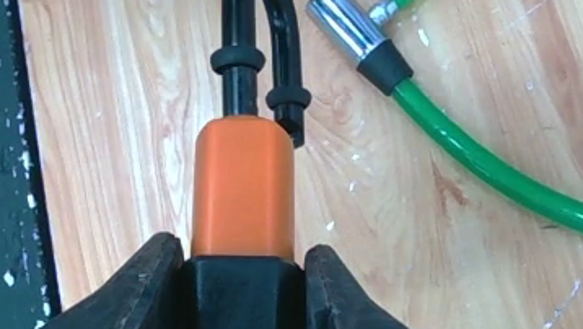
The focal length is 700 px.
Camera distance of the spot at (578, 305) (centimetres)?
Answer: 30.0 centimetres
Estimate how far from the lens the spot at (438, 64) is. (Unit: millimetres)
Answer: 334 millimetres
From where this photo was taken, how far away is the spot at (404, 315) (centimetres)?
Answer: 31.6 centimetres
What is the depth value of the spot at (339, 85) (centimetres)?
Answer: 34.3 centimetres
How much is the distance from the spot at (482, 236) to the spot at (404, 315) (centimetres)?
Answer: 5.0 centimetres
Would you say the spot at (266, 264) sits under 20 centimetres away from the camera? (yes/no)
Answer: yes
